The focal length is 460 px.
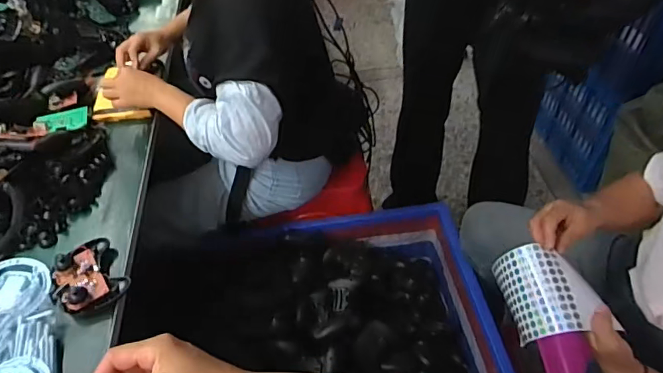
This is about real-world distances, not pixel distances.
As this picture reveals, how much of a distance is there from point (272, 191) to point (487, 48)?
581mm

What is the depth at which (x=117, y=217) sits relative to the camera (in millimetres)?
790

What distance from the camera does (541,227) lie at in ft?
2.155

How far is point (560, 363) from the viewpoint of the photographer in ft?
2.924

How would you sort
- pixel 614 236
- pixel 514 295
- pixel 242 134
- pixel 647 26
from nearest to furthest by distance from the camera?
pixel 514 295
pixel 242 134
pixel 614 236
pixel 647 26

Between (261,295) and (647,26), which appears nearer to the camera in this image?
(261,295)

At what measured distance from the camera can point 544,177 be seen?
197.8cm

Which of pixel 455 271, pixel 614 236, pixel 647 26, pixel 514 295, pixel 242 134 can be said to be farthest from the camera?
pixel 647 26

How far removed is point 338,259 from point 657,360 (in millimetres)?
692

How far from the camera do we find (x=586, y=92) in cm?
167.4

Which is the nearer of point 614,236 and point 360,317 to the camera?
point 614,236

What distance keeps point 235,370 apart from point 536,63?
897 millimetres

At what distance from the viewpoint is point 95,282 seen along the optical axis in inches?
26.46

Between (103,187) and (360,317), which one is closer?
(103,187)

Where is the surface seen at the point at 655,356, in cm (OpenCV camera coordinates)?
(51.7, 27.1, 72.5)

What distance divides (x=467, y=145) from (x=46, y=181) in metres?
1.579

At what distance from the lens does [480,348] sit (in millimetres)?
1030

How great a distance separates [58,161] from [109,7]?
0.612 meters

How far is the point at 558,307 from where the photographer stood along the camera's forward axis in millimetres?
599

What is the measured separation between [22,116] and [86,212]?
24.1 centimetres

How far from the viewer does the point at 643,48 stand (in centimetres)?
136.5

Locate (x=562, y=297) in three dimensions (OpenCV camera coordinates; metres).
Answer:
(0.305, 0.147, 0.603)

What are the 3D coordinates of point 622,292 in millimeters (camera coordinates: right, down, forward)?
(479, 175, 751)
